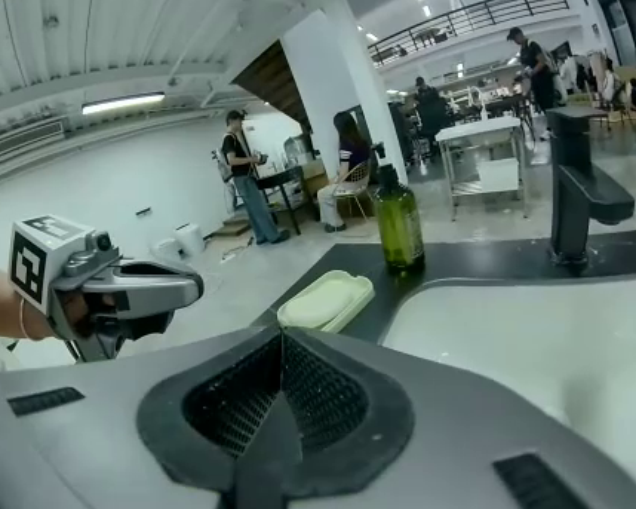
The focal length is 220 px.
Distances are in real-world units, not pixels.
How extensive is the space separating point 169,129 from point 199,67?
173.8cm

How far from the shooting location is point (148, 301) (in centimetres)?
15.1

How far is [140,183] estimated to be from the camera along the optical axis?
3190mm

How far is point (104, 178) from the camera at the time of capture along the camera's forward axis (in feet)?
8.773

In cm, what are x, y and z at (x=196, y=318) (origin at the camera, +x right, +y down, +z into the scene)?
(-107.5, 61.1, 183.5)

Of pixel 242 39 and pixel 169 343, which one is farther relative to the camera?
pixel 242 39

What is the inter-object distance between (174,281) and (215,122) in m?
5.565

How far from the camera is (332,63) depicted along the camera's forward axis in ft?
7.898

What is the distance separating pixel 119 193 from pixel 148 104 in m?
1.787

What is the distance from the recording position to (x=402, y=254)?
32.4 cm

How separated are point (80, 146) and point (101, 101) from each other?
155.2cm

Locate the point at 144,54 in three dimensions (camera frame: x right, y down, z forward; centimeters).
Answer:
(-206.3, -239.4, 153.0)

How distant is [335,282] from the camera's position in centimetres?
34.4

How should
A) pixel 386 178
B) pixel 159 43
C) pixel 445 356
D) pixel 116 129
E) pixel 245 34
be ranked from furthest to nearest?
pixel 116 129
pixel 245 34
pixel 159 43
pixel 386 178
pixel 445 356

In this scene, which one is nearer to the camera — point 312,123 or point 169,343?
point 169,343

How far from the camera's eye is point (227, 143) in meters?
2.269

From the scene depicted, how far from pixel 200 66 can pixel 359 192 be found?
10.088 feet

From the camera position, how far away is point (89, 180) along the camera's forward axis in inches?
97.36

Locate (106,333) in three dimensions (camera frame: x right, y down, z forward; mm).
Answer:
(-201, 87, 160)

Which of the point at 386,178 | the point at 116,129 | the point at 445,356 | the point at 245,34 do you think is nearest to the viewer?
the point at 445,356

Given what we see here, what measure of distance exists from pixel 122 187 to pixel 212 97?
2.559 m

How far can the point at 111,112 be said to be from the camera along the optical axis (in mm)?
2336

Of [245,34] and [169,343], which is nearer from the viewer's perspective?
[169,343]
